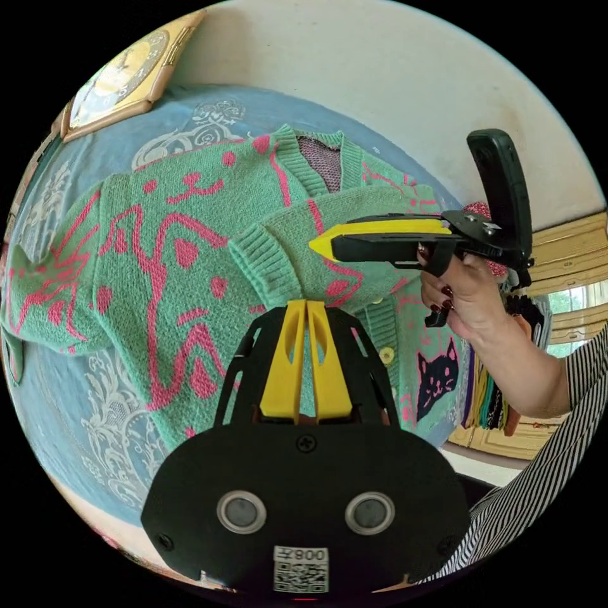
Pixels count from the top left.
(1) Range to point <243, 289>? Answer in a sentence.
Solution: The camera sees point <243, 289> at a depth of 17.5 cm.
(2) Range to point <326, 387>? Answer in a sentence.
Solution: The camera sees point <326, 387> at a depth of 7.0 cm.
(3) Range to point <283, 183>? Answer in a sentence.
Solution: The camera sees point <283, 183> at a depth of 20.9 cm.
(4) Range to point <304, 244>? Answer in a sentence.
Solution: The camera sees point <304, 244> at a depth of 18.5 cm.
